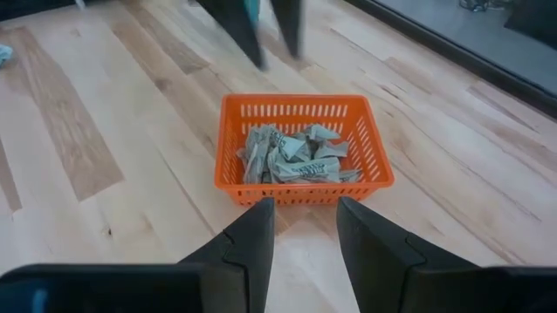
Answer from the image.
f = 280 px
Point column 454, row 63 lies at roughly eighteen inches from the camera.
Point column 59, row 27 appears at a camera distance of eighteen inches.
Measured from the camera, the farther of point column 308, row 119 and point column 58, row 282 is point column 308, row 119.
